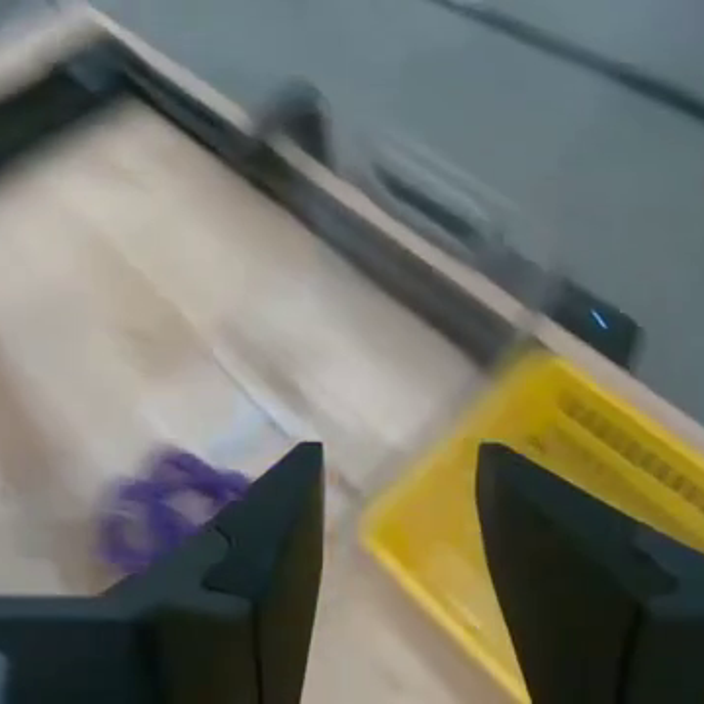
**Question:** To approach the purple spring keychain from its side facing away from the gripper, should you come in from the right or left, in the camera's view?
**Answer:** Left.

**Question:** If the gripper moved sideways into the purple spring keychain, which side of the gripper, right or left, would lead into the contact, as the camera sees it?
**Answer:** Left.

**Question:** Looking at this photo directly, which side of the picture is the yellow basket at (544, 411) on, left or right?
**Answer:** Right.

